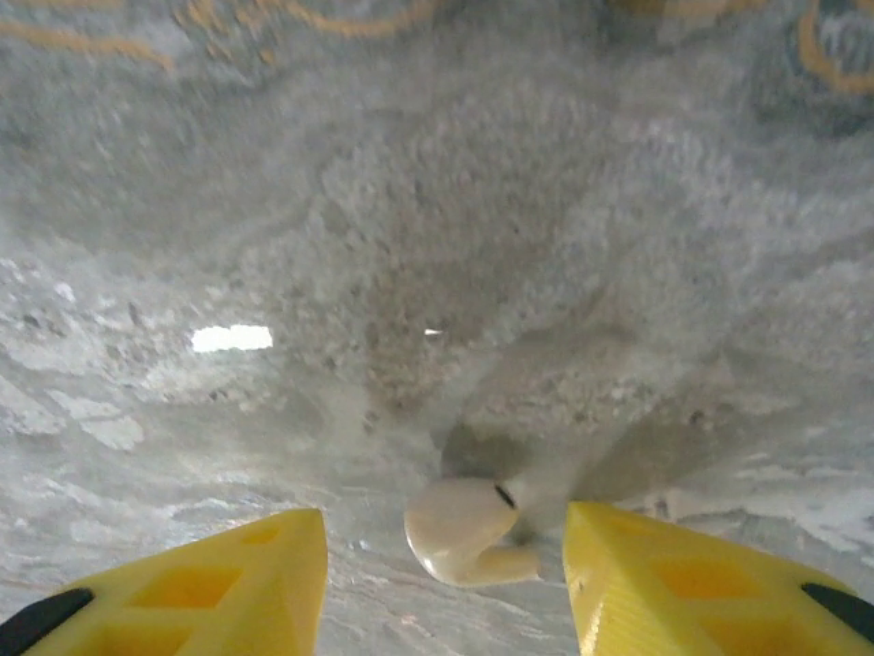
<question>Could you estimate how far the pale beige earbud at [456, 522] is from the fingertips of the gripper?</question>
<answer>0.7 cm</answer>
